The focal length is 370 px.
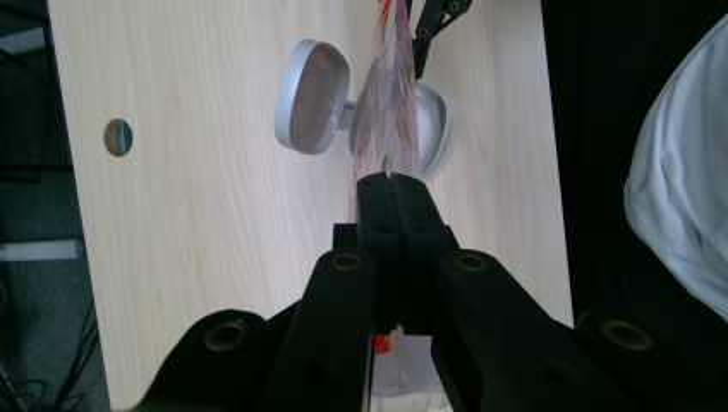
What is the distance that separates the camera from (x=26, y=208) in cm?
139.3

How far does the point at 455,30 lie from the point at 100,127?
1.520ft

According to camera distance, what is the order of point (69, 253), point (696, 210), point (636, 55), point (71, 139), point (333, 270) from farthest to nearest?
point (69, 253) → point (71, 139) → point (636, 55) → point (696, 210) → point (333, 270)

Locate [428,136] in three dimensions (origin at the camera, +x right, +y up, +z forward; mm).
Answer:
(51, 55, 297)

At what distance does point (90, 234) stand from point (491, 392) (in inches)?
23.87

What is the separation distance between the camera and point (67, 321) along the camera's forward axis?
1402 millimetres

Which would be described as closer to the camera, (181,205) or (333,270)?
(333,270)

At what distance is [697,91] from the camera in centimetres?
33.4

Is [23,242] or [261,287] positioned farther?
[23,242]

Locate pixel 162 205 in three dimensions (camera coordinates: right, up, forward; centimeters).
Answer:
(-25.7, 0.1, 47.4)

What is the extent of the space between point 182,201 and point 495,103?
1.251 feet

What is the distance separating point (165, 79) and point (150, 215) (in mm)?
173

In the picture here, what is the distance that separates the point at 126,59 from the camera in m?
0.472

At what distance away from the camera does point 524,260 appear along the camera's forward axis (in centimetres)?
36.7

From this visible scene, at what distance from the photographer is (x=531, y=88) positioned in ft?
1.158

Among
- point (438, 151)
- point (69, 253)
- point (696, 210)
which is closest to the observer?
point (438, 151)

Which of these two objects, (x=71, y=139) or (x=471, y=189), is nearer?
(x=471, y=189)

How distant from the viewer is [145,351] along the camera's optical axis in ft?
1.643

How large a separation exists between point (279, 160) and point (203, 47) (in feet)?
0.547

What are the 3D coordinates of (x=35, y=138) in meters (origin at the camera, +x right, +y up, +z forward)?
(-1.200, 0.249, 1.350)

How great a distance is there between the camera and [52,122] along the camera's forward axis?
1.324 m

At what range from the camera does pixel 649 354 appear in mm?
55

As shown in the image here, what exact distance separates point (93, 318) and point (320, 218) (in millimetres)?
1401
